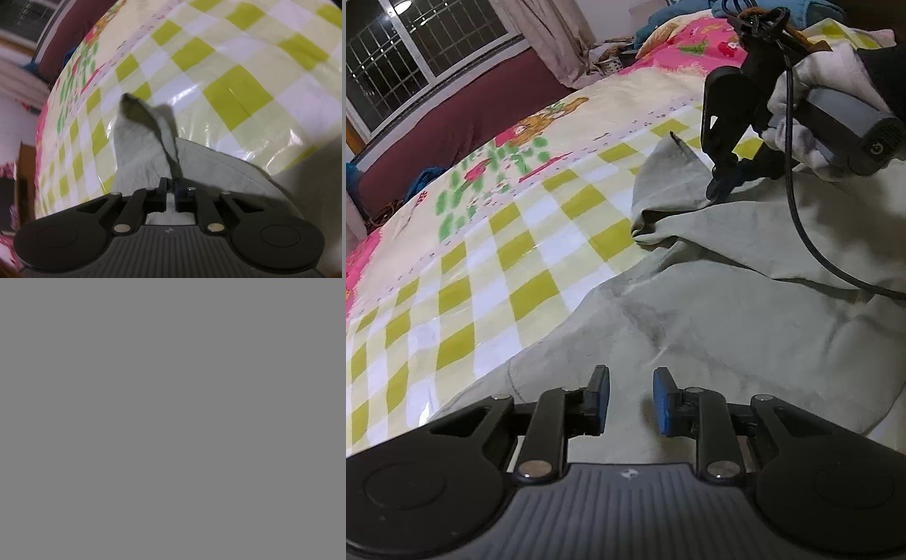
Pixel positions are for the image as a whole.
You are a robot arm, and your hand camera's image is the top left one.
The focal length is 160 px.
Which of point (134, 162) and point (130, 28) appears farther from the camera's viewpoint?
point (130, 28)

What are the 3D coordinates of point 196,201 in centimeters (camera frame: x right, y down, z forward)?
(1.5, 3.1, 7.9)

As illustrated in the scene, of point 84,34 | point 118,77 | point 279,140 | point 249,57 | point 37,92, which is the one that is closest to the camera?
point 279,140

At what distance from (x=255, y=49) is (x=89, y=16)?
176.0cm

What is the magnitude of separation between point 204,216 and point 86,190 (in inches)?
9.59

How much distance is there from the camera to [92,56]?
1.357 ft

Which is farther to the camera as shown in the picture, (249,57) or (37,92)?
(37,92)

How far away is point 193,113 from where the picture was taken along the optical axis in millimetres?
148

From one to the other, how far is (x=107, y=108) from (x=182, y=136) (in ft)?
0.559

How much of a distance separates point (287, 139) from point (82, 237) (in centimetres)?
12.7

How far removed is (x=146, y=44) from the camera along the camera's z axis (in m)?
0.250

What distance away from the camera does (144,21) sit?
0.280m

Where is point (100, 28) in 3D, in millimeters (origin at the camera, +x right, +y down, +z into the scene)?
(-295, -489, 515)

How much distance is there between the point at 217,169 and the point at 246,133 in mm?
35

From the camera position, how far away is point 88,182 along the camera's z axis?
0.791ft

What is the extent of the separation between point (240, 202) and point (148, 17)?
0.383 m

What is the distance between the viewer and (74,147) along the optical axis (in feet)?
1.032

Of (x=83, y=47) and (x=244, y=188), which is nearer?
(x=244, y=188)

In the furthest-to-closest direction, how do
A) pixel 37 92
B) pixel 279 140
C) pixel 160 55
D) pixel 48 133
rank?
pixel 37 92 → pixel 48 133 → pixel 160 55 → pixel 279 140

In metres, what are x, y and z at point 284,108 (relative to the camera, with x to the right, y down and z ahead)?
(0.085, -0.024, 0.093)

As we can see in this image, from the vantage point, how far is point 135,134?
0.542 feet

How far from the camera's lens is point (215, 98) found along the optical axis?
0.136m

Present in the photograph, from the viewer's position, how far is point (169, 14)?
0.236 meters
